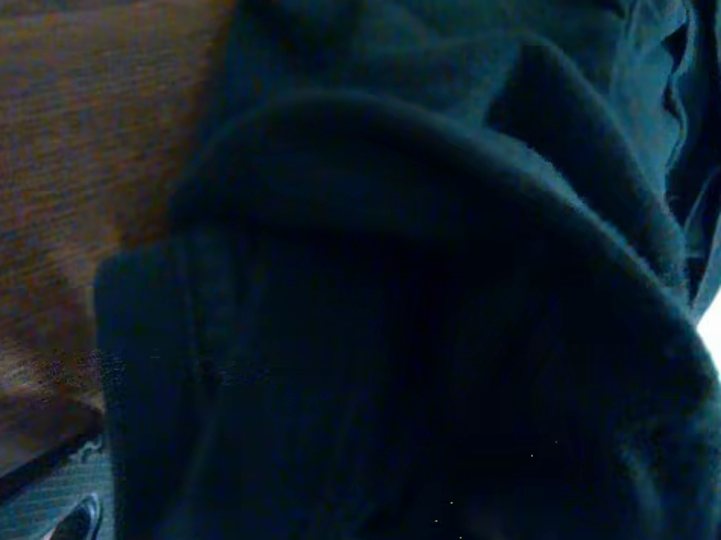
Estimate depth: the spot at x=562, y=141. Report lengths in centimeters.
10.3 centimeters

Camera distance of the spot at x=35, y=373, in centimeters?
8.8 centimeters

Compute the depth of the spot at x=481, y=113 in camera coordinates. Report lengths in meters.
0.102 meters

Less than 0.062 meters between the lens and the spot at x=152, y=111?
no

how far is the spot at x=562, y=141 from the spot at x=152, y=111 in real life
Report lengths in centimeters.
8.2 centimeters

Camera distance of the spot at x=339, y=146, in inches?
3.6 inches

